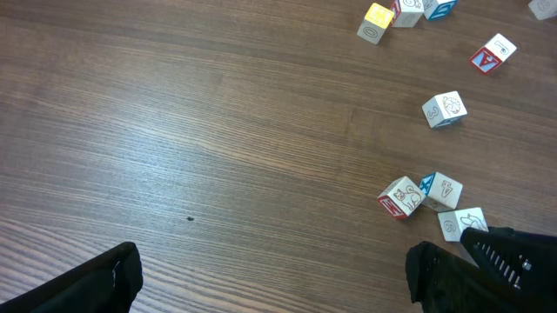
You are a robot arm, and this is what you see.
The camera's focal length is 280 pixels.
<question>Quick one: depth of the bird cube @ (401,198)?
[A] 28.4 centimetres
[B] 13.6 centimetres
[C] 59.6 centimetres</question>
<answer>[A] 28.4 centimetres</answer>
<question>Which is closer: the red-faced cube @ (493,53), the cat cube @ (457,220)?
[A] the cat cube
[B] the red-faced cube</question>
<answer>[A] the cat cube</answer>
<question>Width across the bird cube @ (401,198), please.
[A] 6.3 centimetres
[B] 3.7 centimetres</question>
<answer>[B] 3.7 centimetres</answer>
